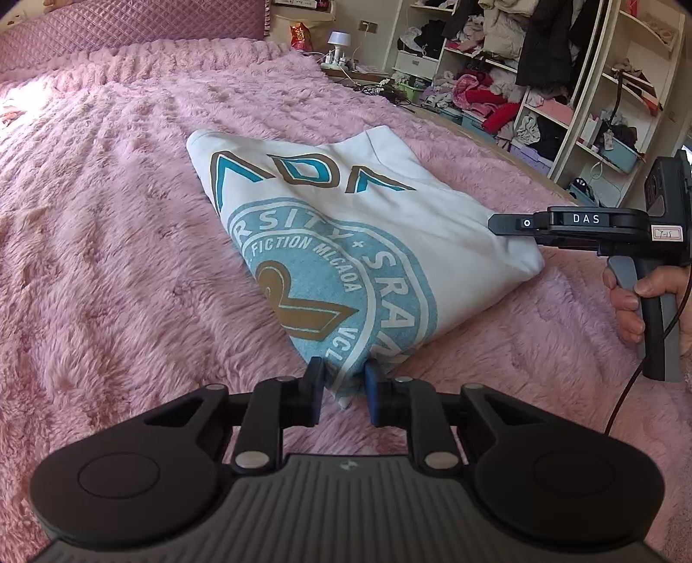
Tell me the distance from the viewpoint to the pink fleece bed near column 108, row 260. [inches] 7.5
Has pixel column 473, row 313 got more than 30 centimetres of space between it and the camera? no
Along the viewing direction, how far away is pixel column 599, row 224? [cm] 18.2
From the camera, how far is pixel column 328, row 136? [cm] 45.8
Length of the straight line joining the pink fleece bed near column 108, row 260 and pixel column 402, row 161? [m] 0.305
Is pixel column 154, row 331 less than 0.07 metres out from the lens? no
